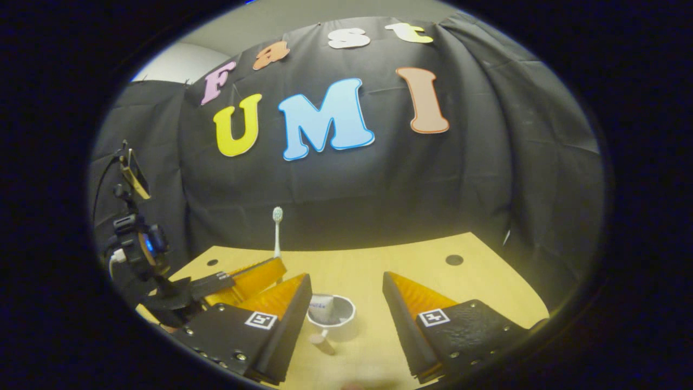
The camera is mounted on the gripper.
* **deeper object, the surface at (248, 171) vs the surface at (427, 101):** The surface at (248, 171).
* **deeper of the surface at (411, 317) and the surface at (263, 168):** The surface at (263, 168).
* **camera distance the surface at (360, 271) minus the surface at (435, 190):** -130 mm.
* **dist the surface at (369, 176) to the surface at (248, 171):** 497 mm.
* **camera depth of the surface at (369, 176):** 568 mm.
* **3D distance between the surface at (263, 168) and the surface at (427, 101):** 685 mm.
